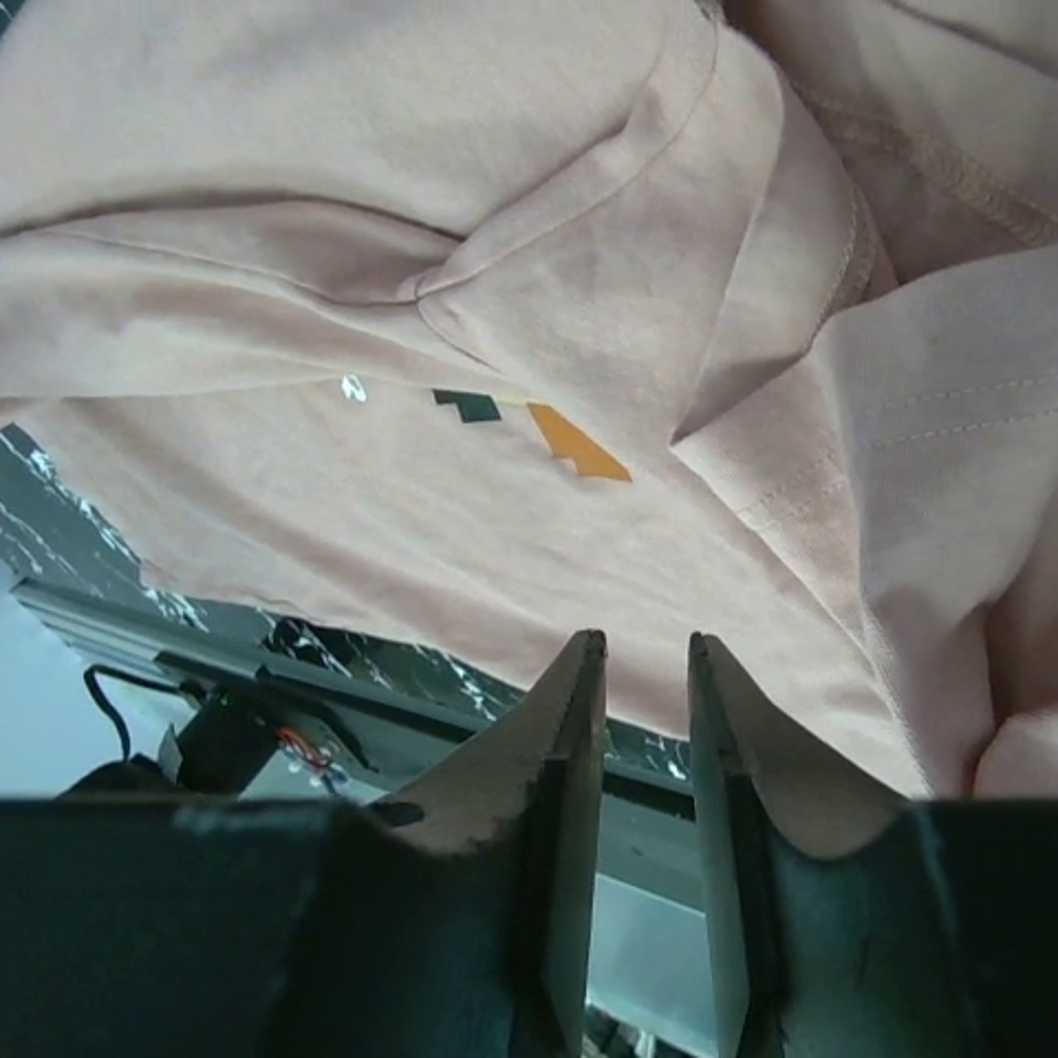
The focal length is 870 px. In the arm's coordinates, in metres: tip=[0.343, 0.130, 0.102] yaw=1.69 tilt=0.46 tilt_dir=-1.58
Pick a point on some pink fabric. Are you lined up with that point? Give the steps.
Pink fabric: pixel (829, 274)
Going straight down, the gripper lands at: (753, 471)
Offset right in the picture ≈ 0.007 m
Offset up in the picture ≈ 0.040 m
Picture right, in the arm's axes = (cos(yaw), sin(yaw)) = (cos(1.69), sin(1.69)) = (-0.119, 0.993)
Picture up, in the arm's axes = (-sin(yaw), cos(yaw)) = (-0.993, -0.119)
Move = offset right · picture right + offset up · picture up = 0.007 · (-0.119, 0.993) + 0.040 · (-0.993, -0.119) = (-0.041, 0.002) m
New position = tip + move = (0.343, 0.130) + (-0.041, 0.002) = (0.302, 0.132) m
Length of the move = √((-0.041)² + 0.002²) = 0.041 m
Lined up (within 0.02 m)? 0.041 ≥ 0.02, so no
